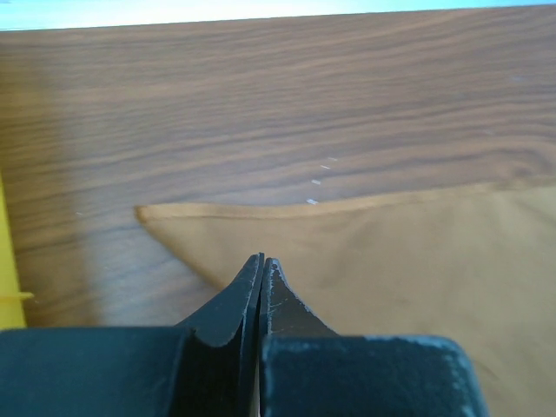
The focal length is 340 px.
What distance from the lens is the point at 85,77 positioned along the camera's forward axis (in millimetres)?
214

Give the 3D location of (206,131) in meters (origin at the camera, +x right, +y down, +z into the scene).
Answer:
(-0.051, -0.052, 0.221)

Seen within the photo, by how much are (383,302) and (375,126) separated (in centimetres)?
12.5

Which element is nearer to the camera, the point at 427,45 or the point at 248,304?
the point at 248,304

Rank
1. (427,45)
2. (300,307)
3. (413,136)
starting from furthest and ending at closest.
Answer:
(427,45), (413,136), (300,307)

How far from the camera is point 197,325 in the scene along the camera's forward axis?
0.078m

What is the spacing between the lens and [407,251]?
22.8 centimetres

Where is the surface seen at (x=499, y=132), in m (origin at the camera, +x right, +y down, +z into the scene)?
(0.174, -0.064, 0.270)

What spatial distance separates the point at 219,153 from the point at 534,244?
24.0 cm

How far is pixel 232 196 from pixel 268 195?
2.3 centimetres

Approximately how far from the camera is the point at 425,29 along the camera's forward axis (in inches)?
11.08

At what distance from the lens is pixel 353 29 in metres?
0.266

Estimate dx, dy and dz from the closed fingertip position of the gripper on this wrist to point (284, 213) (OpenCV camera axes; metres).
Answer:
(0.009, -0.023, 0.070)

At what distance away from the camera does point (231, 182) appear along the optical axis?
0.217 meters

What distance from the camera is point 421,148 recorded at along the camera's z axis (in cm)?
25.2

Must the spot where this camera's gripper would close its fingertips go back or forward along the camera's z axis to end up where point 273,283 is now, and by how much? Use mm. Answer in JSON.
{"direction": "back", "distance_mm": 37}

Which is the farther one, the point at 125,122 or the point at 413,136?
the point at 413,136

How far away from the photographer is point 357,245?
8.76 inches

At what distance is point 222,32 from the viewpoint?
0.242 meters

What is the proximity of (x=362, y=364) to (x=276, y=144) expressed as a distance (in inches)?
8.14

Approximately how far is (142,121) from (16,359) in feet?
0.679

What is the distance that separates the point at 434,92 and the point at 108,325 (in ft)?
0.918

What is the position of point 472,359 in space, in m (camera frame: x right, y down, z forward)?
(0.123, 0.096, 0.219)

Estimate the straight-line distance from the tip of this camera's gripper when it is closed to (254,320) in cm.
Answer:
6.4

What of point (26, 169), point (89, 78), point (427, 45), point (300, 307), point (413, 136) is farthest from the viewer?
point (427, 45)

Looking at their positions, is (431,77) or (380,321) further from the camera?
(431,77)

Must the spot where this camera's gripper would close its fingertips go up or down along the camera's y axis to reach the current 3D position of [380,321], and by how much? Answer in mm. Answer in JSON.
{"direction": "down", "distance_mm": 45}
